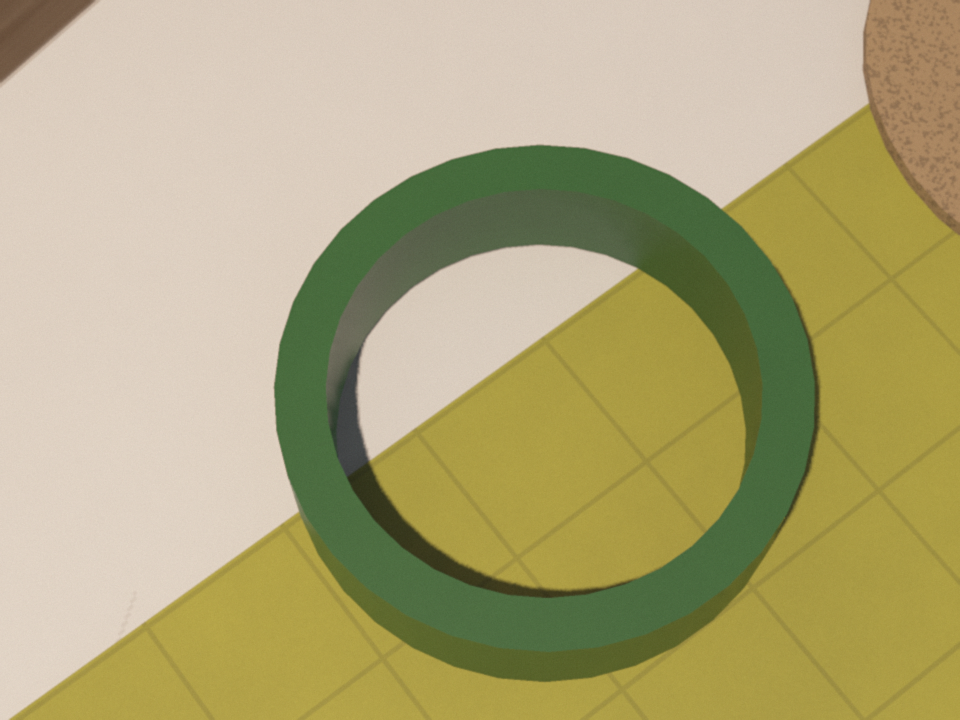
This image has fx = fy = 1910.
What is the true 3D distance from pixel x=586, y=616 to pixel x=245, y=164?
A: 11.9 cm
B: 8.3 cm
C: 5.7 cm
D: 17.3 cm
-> A: 11.9 cm
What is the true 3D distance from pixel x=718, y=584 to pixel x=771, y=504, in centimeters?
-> 1.7 cm
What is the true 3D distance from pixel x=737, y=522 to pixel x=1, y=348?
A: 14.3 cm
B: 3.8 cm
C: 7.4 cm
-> A: 14.3 cm
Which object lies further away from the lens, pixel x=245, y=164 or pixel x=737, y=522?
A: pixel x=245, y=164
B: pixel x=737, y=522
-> A: pixel x=245, y=164
